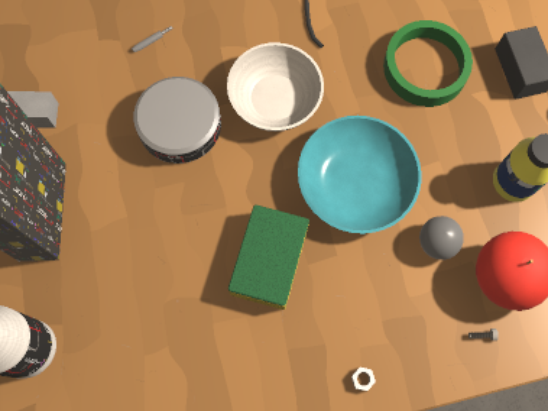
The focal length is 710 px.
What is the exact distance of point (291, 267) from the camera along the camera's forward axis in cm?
67.9

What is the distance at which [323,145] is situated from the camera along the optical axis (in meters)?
0.728

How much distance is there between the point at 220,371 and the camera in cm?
68.2

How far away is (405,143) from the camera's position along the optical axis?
716 mm

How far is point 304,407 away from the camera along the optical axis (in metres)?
0.673

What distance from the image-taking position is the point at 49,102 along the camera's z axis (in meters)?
0.728

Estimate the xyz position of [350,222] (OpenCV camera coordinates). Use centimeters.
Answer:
(7.6, 1.6, 70.8)

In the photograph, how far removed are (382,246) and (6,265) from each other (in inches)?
14.34

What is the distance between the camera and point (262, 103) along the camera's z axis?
753 mm

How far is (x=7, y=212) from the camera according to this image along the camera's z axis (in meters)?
0.573

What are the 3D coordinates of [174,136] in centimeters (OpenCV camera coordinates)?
(-9.8, -6.8, 70.9)

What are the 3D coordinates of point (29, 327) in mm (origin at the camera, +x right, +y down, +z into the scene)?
(-202, 100, 618)

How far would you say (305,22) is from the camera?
785 millimetres
